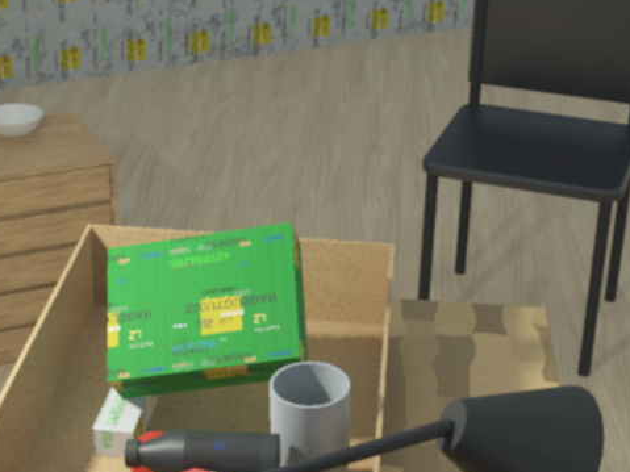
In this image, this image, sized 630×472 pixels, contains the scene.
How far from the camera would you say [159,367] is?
1603 mm

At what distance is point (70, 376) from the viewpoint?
1764mm

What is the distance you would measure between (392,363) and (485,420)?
0.790m

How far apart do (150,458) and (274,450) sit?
0.419 ft

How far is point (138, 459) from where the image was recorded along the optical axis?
57.97 inches

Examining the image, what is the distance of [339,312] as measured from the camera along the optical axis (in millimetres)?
1904

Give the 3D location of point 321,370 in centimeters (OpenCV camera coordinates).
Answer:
(0.7, 14.2, 153.7)

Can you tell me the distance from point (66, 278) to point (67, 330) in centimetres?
7.1

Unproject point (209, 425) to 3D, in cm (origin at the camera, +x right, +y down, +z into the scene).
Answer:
(-12.2, 22.0, 167.9)

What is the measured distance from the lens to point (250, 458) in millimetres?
1449

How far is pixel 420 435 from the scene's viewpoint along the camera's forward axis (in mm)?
1044

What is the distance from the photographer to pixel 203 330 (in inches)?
63.57

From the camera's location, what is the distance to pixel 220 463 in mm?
1451

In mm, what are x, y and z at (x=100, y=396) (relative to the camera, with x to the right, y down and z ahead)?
(-257, 193, 1726)

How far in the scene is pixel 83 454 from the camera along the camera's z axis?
1617 mm
